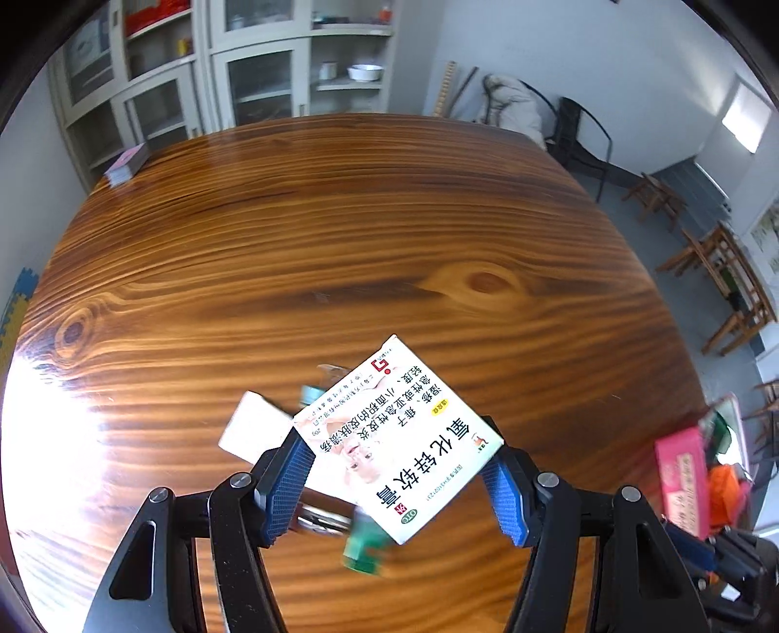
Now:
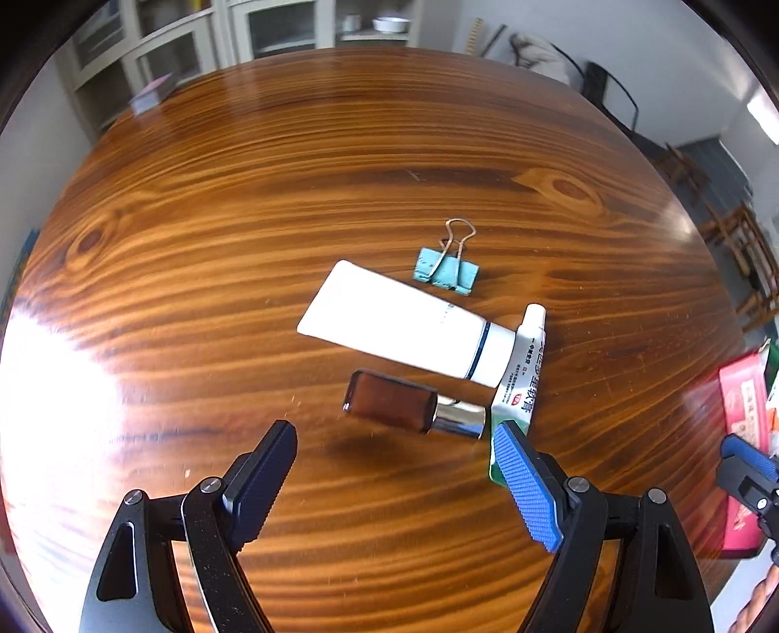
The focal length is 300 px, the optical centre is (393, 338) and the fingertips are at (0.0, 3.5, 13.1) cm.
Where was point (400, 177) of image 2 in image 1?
[308, 301]
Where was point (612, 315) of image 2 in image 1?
[508, 421]
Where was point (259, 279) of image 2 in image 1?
[195, 402]
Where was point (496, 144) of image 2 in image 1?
[416, 242]
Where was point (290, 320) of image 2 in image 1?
[215, 438]
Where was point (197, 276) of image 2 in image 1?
[154, 392]
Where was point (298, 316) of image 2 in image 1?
[219, 436]
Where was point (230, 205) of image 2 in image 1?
[177, 327]
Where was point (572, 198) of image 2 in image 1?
[488, 294]
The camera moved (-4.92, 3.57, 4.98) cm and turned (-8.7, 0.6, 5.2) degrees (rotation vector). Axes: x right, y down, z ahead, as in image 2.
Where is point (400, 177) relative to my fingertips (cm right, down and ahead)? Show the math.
Same point in image 1: (308, 301)
Lens distortion: too large to triangulate
Depth by eye ≈ 18.0 cm
Right of the camera ≈ 0.5 cm
Down from the camera ≈ -10.8 cm
From the fingertips = (right, down, depth) - fingertips = (0.5, -10.8, 18.0) - (0.0, 3.5, 13.1) = (0.5, -14.3, 4.9) cm
Is that point where the fingertips would close? no
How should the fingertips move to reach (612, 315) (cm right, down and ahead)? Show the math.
Same point in image 1: (508, 421)
Lens distortion: too large to triangulate
Depth by eye ≈ 16.5 cm
Right of the camera ≈ 15.1 cm
Down from the camera ≈ -1.6 cm
From the fingertips = (right, down, depth) - fingertips = (15.1, -1.6, 16.5) - (0.0, 3.5, 13.1) = (15.1, -5.1, 3.4) cm
Is that point where the fingertips would close? no
